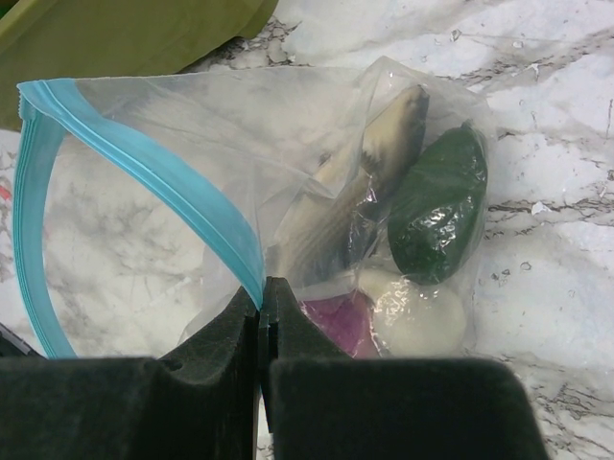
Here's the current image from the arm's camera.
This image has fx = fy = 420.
The distance separating the surface at x=548, y=358 and the surface at x=101, y=264 is roughly 42.8 cm.
From where the picture was taken, the surface at x=104, y=192 is about 46.0 cm away.
Relative to the camera, the surface at x=151, y=267 sits at a depth of 41.8 cm.
The surface at x=583, y=142 is at a depth of 25.9 cm.
